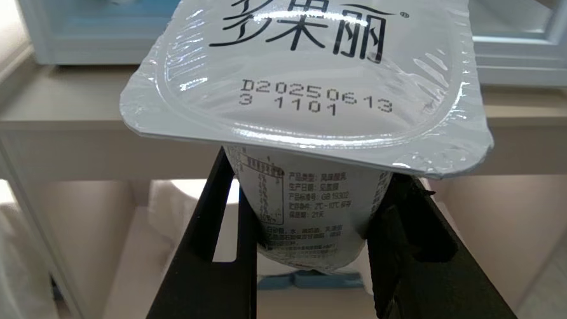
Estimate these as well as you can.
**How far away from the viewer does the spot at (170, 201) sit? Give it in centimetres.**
80.9

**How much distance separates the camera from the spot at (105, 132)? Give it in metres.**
0.501

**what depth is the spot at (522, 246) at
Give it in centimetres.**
82.1

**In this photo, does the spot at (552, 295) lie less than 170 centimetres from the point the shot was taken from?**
Yes.

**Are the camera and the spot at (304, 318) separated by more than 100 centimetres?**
No.

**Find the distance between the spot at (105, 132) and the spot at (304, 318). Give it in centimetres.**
56.0

